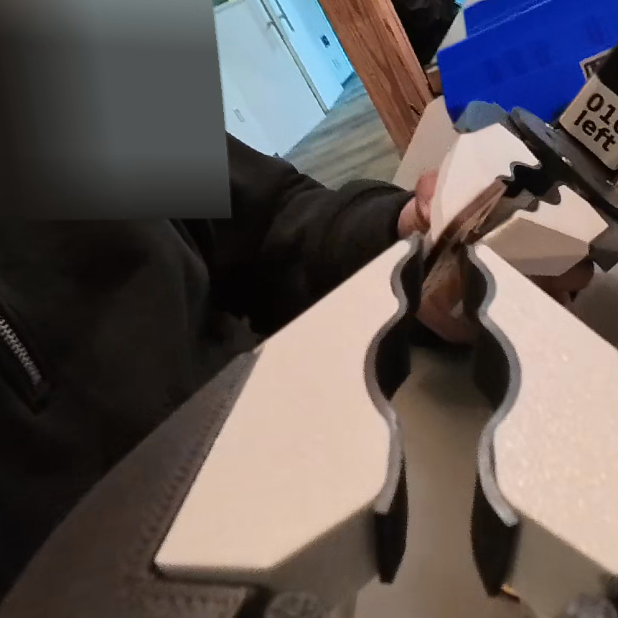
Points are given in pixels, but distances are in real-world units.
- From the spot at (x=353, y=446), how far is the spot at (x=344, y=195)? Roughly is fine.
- 32 centimeters
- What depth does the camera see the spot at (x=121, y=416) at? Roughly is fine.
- 30 centimeters
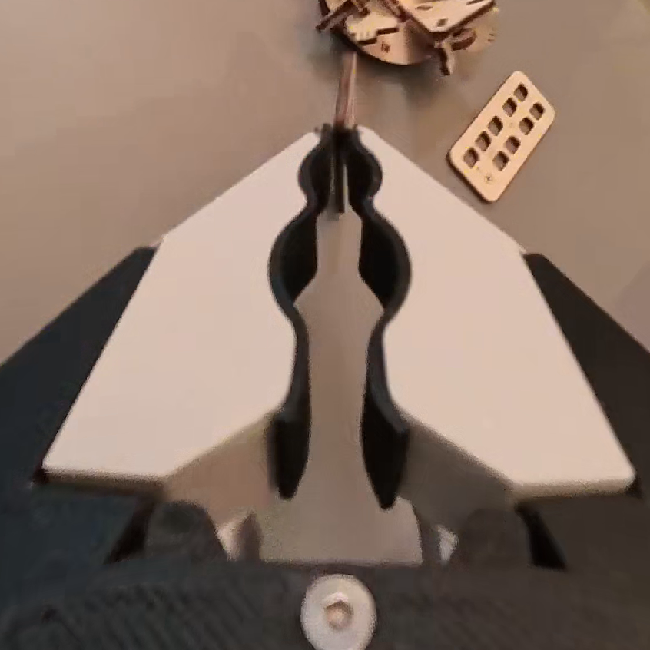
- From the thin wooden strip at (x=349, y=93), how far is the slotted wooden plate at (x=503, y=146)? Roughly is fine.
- 7 centimeters
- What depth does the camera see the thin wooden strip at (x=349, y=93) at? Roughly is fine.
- 19 centimeters
